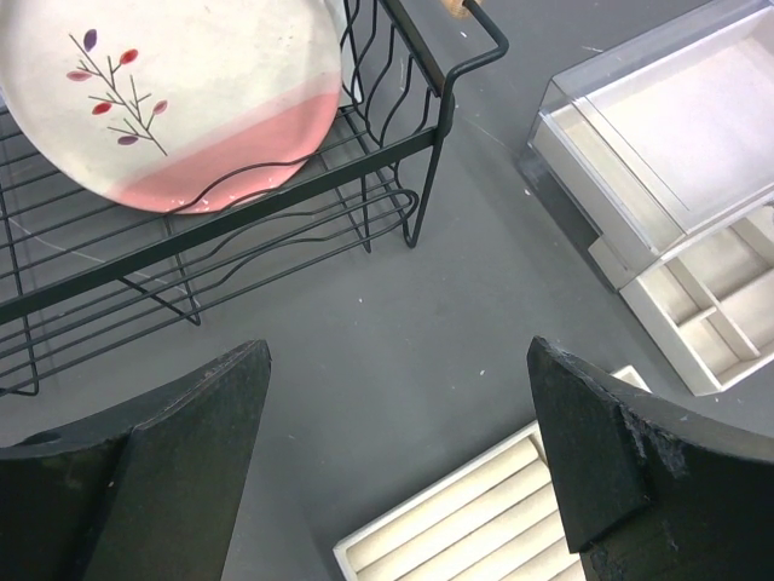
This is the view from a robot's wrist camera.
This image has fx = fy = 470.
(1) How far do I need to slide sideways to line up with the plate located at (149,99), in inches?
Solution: 6.5 left
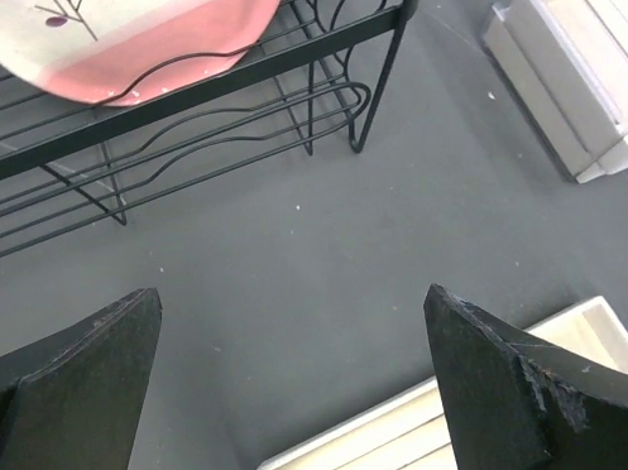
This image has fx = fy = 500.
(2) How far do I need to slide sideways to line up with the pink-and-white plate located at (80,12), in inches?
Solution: 5.3 left
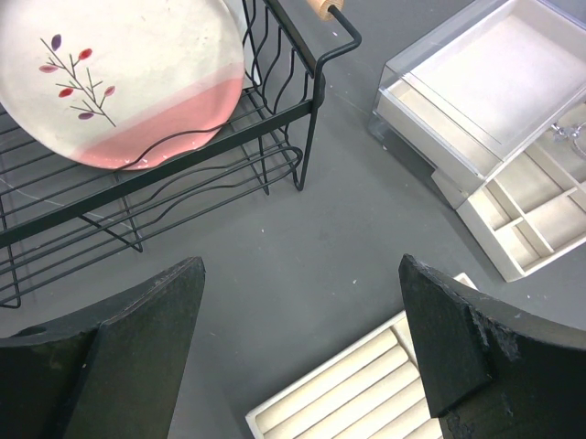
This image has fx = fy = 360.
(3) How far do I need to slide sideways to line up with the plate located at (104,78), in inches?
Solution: 6.8 left
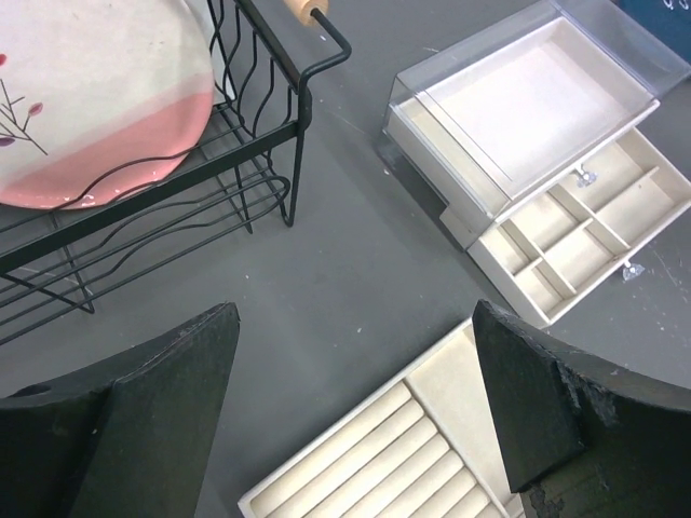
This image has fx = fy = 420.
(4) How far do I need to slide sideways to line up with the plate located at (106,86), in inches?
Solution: 7.3 left
